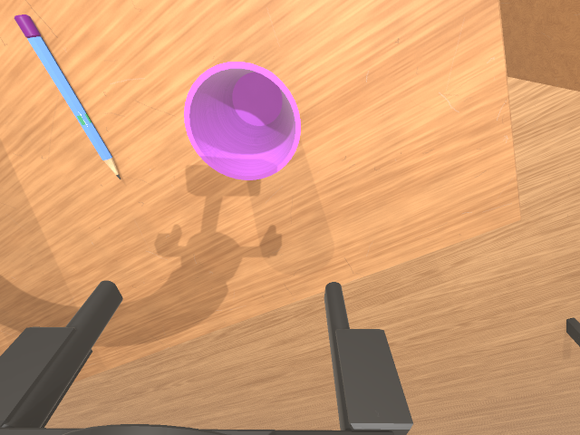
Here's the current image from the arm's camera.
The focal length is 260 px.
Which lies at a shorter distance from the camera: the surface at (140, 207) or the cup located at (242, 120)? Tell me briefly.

Closer: the cup located at (242, 120)

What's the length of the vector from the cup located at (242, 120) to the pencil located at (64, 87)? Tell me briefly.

Looks like 5.4 inches.

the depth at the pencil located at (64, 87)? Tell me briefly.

Maybe 8.0 inches.

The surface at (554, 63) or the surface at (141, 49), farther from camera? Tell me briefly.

I'd go with the surface at (554, 63).

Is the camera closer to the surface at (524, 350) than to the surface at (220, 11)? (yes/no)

No

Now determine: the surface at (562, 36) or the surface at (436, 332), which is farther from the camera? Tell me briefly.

The surface at (436, 332) is farther.

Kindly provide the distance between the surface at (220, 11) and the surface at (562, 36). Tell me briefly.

I get 19.5 inches.

